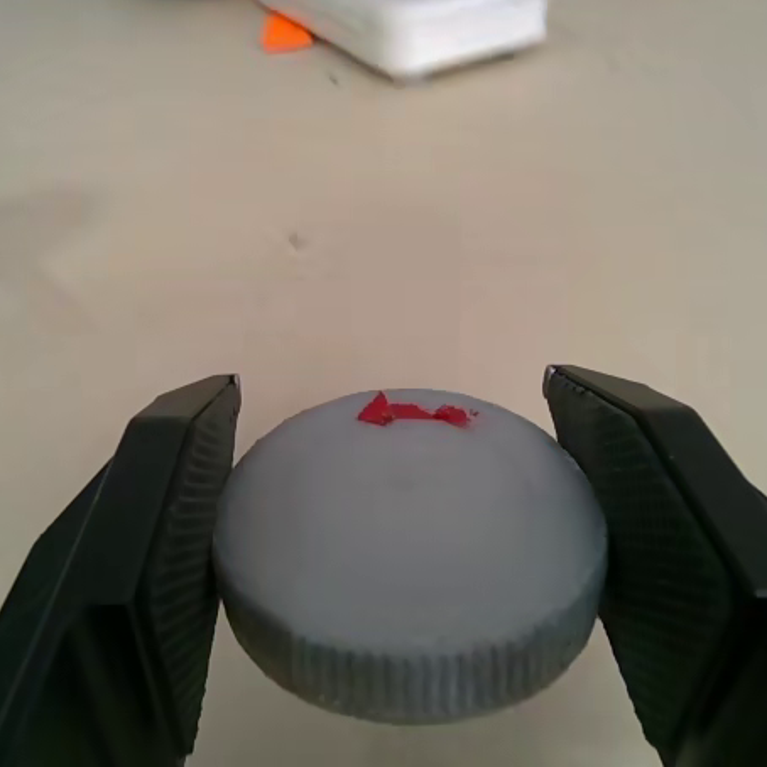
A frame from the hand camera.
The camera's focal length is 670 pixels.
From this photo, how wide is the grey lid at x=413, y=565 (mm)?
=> 43 mm.
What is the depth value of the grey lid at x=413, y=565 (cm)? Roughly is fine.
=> 7 cm.
